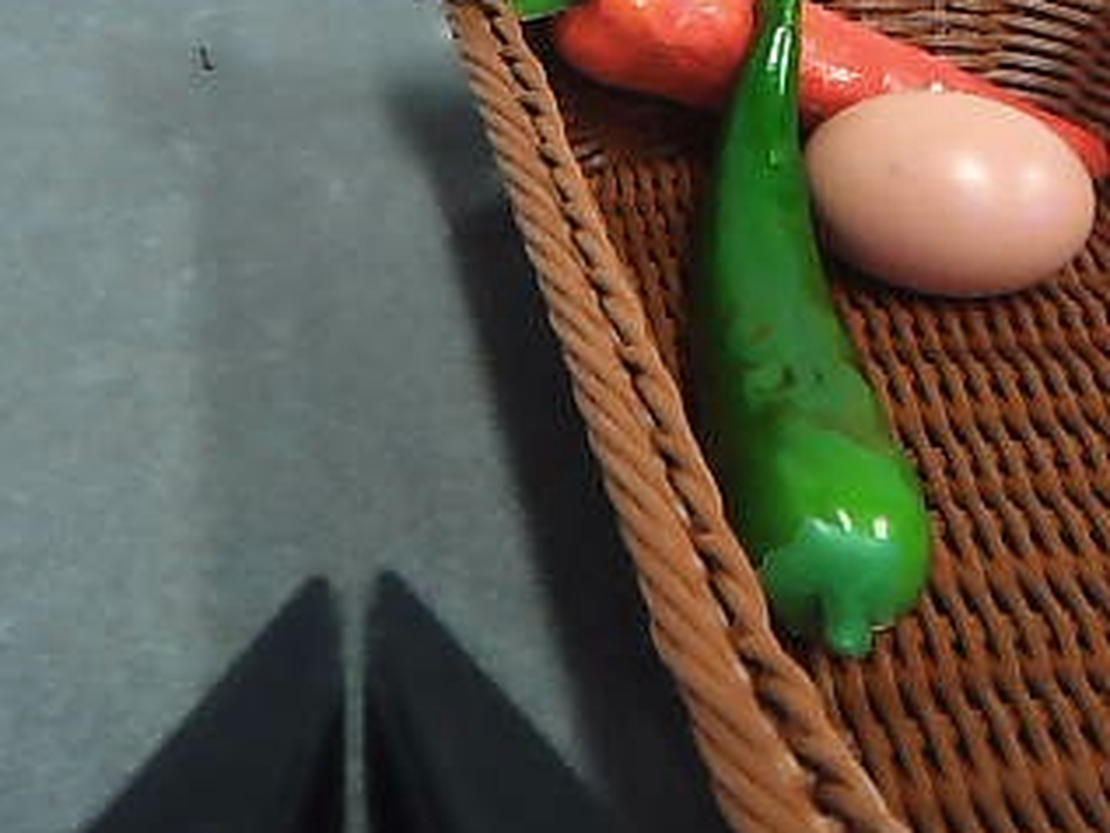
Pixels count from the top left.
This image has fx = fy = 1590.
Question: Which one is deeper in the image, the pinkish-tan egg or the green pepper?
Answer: The pinkish-tan egg is more distant.

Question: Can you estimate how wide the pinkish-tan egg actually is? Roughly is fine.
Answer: 6 centimetres, roughly.

